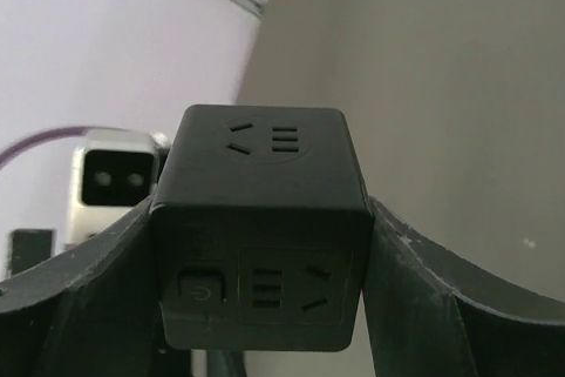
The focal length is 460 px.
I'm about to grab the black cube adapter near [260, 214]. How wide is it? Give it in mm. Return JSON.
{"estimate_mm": 57}
